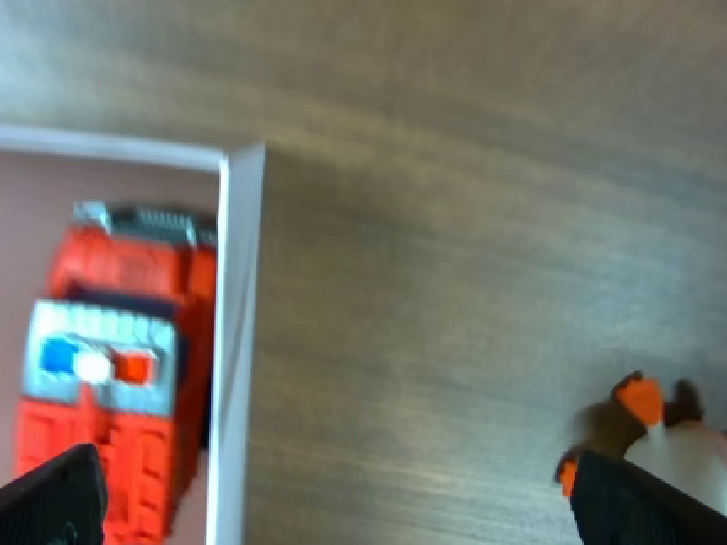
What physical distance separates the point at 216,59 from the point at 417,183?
8.7 centimetres

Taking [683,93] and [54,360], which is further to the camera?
[683,93]

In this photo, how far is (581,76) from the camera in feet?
0.689

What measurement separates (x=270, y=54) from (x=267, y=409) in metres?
0.142

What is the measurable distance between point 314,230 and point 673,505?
0.163 meters

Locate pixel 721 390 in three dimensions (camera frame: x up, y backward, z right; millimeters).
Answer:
(-54, -250, 162)

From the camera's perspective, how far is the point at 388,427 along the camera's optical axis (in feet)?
0.787

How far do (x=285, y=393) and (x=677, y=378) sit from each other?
0.571 ft

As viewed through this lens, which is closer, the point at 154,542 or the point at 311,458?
the point at 154,542

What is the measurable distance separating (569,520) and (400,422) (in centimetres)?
9.9

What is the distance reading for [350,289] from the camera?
0.223 meters

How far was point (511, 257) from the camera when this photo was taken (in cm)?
22.5

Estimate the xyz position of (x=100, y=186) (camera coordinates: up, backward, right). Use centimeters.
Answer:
(3.2, -20.3, -9.9)

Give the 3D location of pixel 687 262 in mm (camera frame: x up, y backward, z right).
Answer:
(4, -233, 137)

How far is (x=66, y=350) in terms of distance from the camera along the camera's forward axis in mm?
146

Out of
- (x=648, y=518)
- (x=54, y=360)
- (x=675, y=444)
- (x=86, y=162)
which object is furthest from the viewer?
(x=675, y=444)

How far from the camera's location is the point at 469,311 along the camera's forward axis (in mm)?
230

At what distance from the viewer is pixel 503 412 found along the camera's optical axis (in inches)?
9.57

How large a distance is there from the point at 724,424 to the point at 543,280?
117 millimetres

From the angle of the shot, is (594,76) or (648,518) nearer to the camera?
(648,518)

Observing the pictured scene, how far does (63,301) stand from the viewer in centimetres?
15.0

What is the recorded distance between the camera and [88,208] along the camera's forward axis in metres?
0.205

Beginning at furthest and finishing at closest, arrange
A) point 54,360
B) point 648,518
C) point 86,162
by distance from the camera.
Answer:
point 86,162
point 54,360
point 648,518
